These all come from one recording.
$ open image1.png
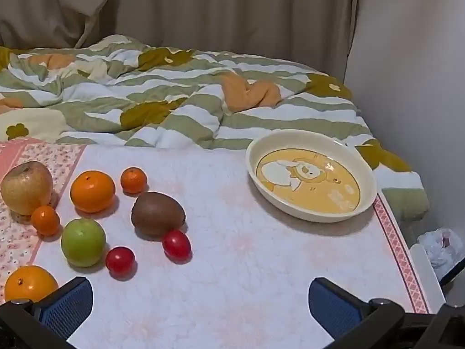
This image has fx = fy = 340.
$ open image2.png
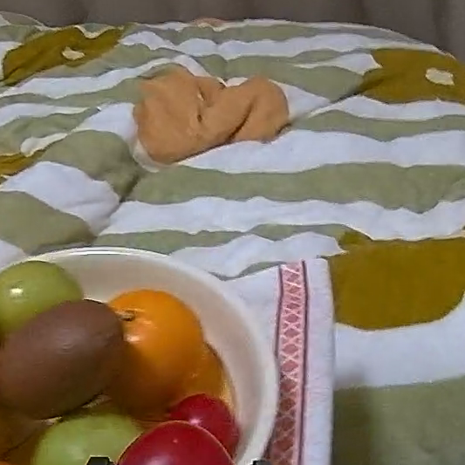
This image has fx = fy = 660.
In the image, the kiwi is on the left.
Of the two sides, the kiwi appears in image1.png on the left.
